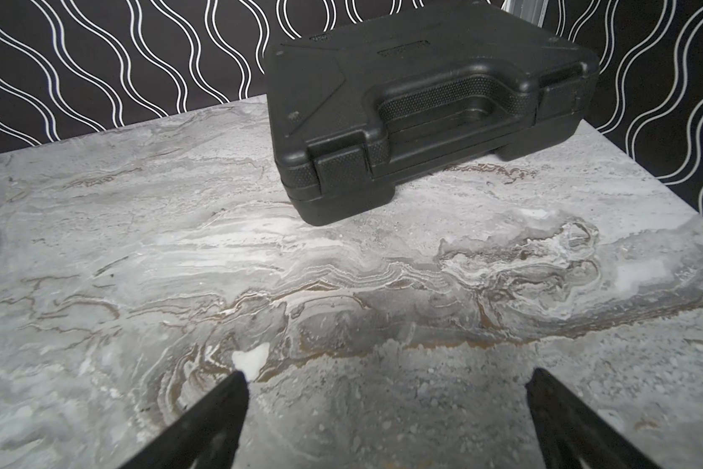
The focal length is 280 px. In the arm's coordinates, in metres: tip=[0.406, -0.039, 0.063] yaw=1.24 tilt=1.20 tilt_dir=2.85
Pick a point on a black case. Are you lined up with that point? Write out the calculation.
Black case: pixel (427, 93)
Where the gripper would land if it went straight down: (401, 420)
Error right in the picture ≈ 0.027 m
Error up in the picture ≈ 0.186 m
Picture right, in the arm's axes = (cos(yaw), sin(yaw)) = (cos(1.24), sin(1.24)) = (0.325, 0.946)
Picture up, in the arm's axes = (-sin(yaw), cos(yaw)) = (-0.946, 0.325)
Move = error right × picture right + error up × picture up = 0.027 × (0.325, 0.946) + 0.186 × (-0.946, 0.325) = (-0.167, 0.086) m
Goal = tip + move = (0.406, -0.039) + (-0.167, 0.086) = (0.239, 0.047) m
Distance to move = √((-0.167)² + 0.086²) = 0.188 m
Lined up (within 0.02 m)? 0.188 ≥ 0.02, so no
